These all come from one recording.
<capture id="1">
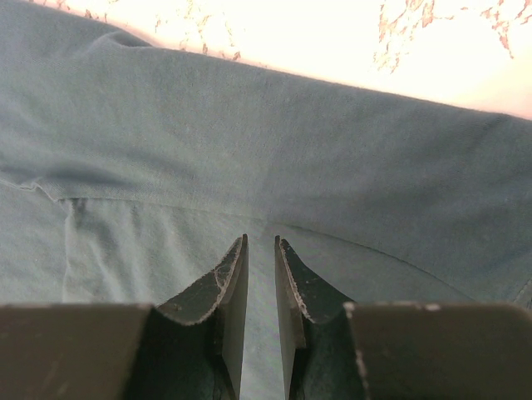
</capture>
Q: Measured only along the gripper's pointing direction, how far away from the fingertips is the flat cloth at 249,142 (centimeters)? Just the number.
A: 4.8
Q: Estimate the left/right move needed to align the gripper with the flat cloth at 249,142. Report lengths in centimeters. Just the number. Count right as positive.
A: -0.6
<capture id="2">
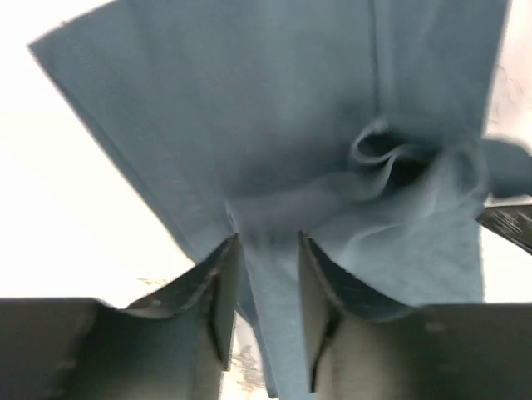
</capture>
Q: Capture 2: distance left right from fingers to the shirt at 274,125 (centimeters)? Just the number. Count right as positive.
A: 0.4
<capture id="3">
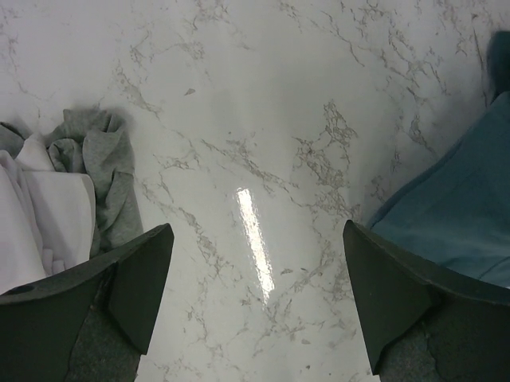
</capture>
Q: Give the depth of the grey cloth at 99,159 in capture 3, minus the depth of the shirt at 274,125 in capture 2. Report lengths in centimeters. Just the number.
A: 11.6
